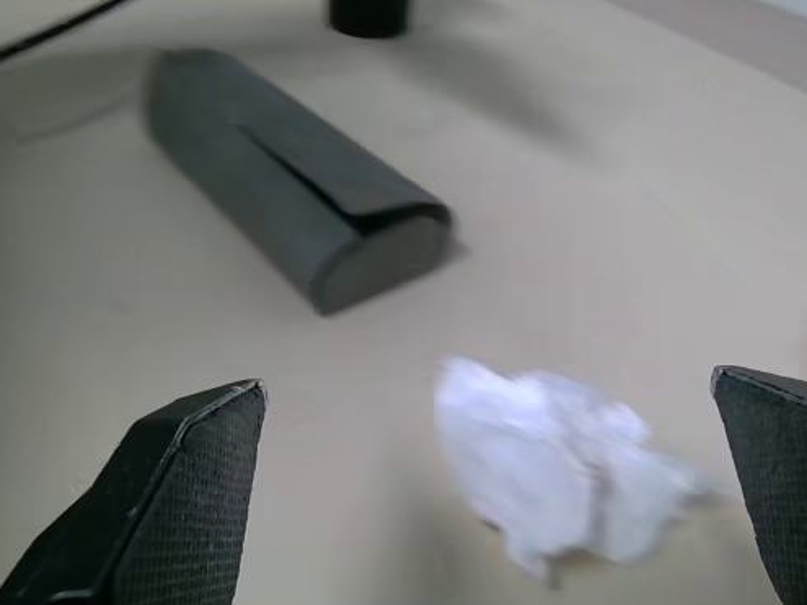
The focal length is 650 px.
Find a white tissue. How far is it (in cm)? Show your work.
Pixel: (555, 462)
Opposite edges: (449, 361), (642, 554)
Span in pixels = √((642 - 449)² + (554 - 361)²) = 273 px
Actual span ≈ 7.5 cm
Distance = focal length × actual span / span in pixels = 650 × 7.5 / 273 = 17.9 cm
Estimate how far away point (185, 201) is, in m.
0.281
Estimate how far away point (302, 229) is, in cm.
22.9
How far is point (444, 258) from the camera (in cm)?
26.8
